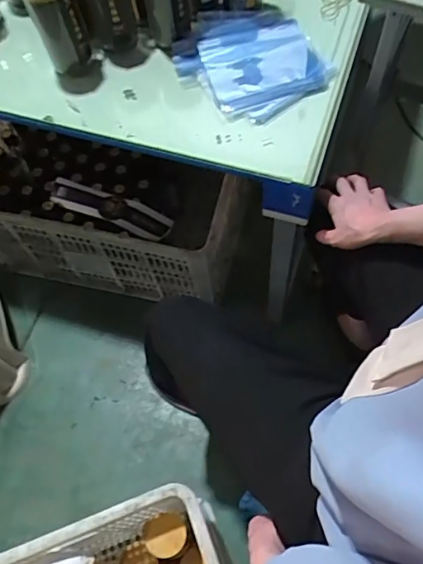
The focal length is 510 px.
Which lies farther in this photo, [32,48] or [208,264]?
[208,264]

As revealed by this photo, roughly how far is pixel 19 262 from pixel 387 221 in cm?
92.9

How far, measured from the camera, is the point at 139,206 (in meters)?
1.112

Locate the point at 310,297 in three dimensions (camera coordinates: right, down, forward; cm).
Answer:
(23.2, 3.7, 117.2)

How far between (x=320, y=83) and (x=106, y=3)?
326 mm

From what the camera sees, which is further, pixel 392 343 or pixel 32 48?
pixel 32 48

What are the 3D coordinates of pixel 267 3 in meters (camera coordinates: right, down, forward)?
(0.087, -0.428, 0.794)

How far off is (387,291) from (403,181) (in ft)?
2.682

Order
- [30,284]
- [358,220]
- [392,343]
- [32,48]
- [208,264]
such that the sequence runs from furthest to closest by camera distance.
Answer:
[30,284]
[208,264]
[32,48]
[358,220]
[392,343]

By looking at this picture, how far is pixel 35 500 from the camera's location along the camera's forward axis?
3.612ft

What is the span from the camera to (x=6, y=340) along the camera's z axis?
1148mm

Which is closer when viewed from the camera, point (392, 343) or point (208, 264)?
point (392, 343)

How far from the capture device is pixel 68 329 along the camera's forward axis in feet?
4.085

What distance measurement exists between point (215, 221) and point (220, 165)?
30.5cm

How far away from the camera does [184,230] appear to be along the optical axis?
1308 millimetres

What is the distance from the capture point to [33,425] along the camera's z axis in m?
1.141

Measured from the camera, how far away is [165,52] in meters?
0.787

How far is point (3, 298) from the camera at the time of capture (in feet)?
4.095

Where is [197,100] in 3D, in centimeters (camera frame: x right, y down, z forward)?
(-2.0, -27.7, 78.9)

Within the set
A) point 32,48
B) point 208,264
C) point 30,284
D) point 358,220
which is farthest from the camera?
point 30,284

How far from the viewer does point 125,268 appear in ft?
3.772

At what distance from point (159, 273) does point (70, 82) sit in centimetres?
46.0

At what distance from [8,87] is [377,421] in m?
0.803
